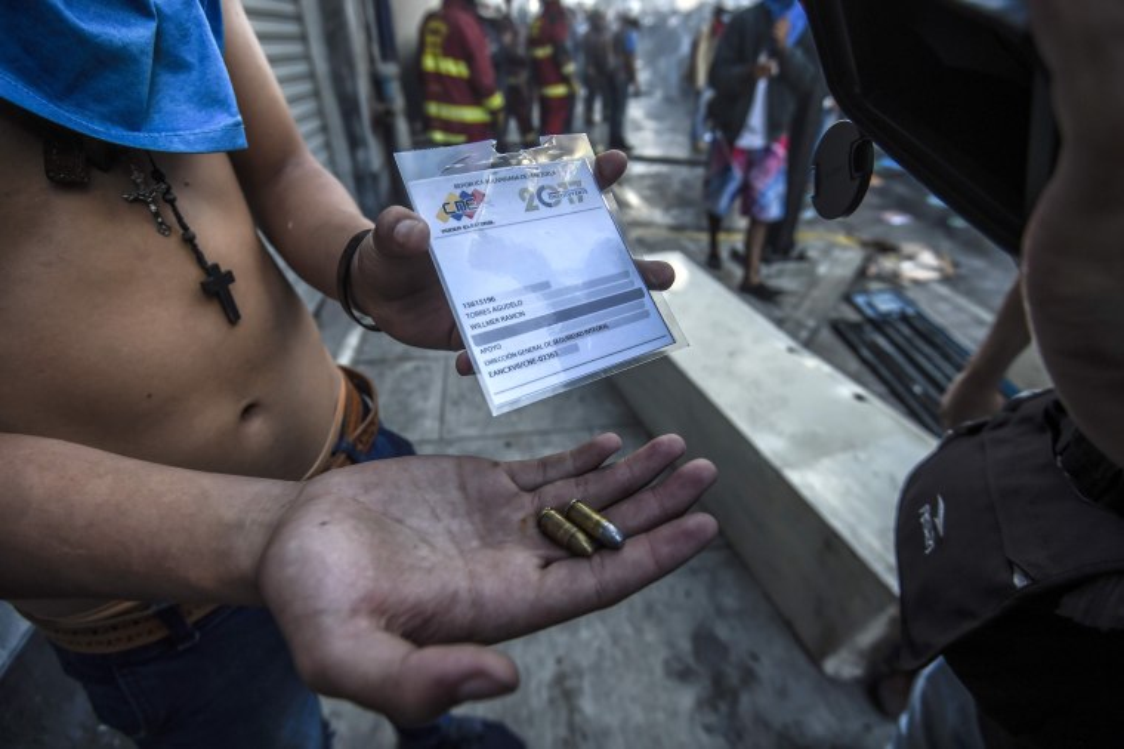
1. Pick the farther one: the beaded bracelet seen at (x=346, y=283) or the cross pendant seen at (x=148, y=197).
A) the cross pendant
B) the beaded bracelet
B
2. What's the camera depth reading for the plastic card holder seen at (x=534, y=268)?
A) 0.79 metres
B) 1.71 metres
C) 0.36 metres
C
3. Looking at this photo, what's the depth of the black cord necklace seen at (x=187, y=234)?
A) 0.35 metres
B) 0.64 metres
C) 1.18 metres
A
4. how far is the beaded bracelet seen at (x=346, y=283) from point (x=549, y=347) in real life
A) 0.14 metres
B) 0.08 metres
A
